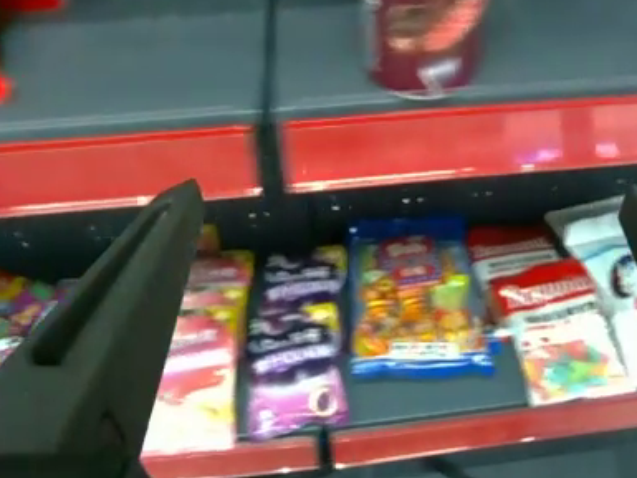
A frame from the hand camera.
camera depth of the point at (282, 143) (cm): 31
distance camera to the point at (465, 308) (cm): 67
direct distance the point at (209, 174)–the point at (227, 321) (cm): 39
